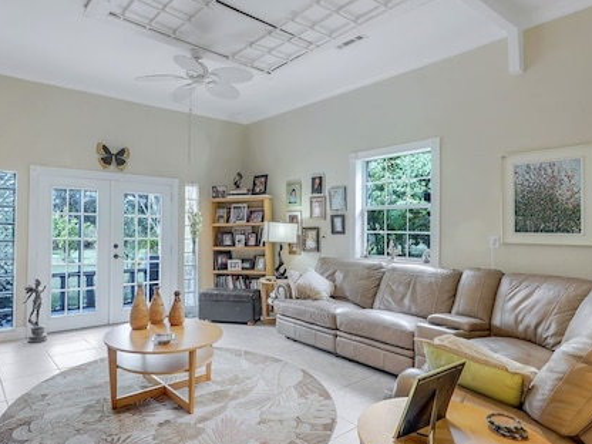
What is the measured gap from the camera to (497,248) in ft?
12.6

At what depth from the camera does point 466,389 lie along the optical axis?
188cm

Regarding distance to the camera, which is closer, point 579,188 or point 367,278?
point 579,188

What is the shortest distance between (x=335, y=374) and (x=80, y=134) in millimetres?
4084

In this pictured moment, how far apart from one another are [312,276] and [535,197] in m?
2.27

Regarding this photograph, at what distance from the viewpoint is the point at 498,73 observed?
3.83m

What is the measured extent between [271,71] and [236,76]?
1011mm

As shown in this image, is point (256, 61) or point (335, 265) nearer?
point (256, 61)

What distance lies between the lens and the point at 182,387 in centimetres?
295

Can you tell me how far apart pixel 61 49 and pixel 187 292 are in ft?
11.5

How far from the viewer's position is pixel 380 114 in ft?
15.5

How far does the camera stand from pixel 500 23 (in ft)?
11.3

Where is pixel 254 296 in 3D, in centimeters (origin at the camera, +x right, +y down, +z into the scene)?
(-59, 100, 514)

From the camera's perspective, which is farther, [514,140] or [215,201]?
[215,201]

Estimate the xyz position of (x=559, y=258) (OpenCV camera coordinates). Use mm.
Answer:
(2133, 308, 3514)

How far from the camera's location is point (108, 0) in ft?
9.02

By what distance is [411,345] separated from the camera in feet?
11.0

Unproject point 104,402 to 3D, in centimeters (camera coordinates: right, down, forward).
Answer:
(-142, 133, 266)

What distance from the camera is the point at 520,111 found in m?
3.72

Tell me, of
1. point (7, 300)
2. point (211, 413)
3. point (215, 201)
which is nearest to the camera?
point (211, 413)

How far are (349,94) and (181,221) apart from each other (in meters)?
2.85

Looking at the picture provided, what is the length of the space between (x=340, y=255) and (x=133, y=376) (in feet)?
9.41

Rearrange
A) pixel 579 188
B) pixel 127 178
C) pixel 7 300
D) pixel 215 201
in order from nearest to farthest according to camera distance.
pixel 579 188 < pixel 7 300 < pixel 127 178 < pixel 215 201
